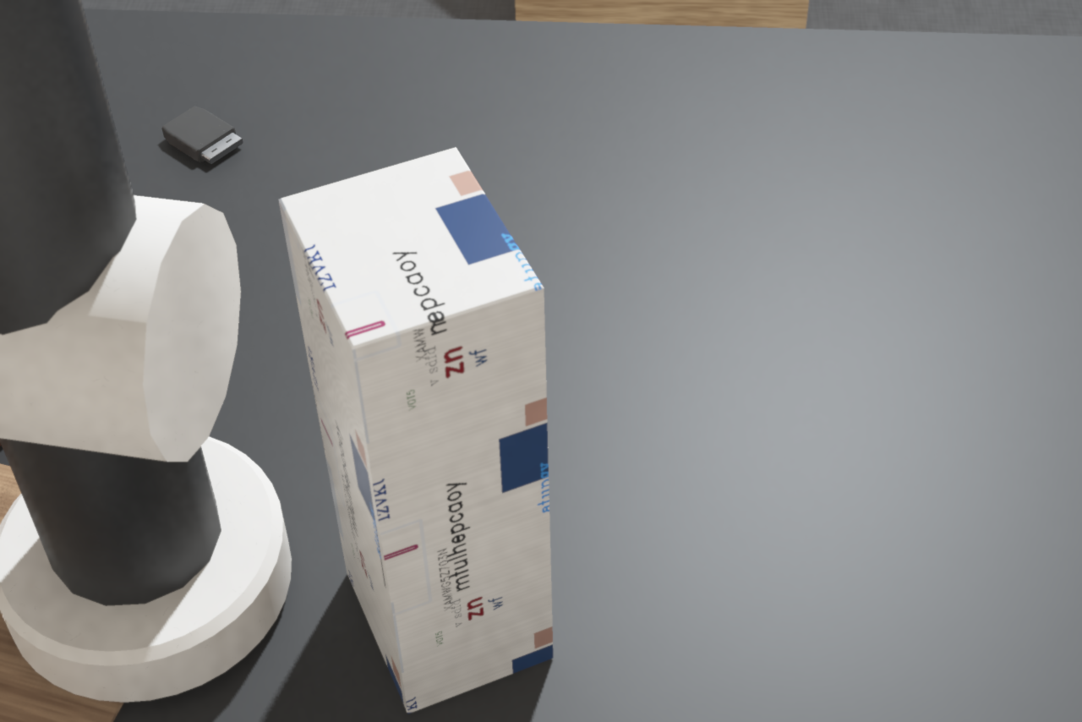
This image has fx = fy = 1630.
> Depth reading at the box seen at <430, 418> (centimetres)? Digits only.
53.7
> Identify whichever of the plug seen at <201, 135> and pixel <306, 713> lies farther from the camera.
plug seen at <201, 135>
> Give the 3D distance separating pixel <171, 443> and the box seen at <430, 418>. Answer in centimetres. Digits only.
9.6
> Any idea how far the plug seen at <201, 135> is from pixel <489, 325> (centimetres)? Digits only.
42.8
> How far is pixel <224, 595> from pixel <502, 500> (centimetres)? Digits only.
14.0
